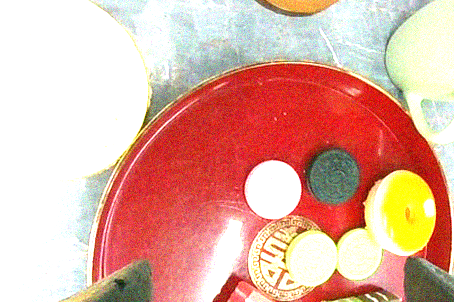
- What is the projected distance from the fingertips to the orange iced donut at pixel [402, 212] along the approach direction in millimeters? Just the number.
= 150
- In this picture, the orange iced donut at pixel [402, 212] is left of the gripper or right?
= right
